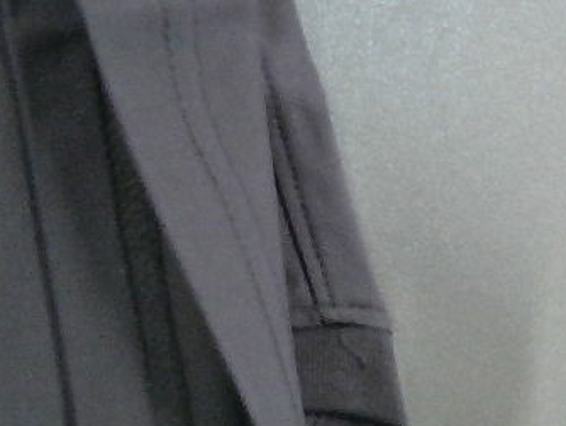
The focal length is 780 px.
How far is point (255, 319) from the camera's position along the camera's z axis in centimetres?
14.6

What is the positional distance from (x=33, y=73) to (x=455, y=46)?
88 mm

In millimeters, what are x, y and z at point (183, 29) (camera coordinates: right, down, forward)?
(-19, -35, 151)

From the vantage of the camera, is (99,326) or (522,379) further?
(522,379)

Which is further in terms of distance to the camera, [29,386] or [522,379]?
[522,379]

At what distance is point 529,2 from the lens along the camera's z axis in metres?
0.175

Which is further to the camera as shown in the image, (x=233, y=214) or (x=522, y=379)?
(x=522, y=379)

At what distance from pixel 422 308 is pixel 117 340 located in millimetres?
64

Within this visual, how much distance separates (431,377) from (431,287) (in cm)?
1.9

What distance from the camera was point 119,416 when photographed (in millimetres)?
151

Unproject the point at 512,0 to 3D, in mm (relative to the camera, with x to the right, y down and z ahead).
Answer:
(51, -47, 174)

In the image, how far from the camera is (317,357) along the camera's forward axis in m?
0.157

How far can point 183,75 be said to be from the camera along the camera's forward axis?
0.494 feet

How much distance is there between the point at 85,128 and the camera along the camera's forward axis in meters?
0.151

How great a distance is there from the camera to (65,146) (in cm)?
15.1

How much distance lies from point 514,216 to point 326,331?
51 millimetres

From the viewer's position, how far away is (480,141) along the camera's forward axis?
172mm

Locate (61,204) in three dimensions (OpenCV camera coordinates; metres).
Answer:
(-0.042, -0.002, 0.151)

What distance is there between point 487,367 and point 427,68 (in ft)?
0.217

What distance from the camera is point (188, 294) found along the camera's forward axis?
0.494 ft

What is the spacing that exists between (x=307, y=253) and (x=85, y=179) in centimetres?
4.6
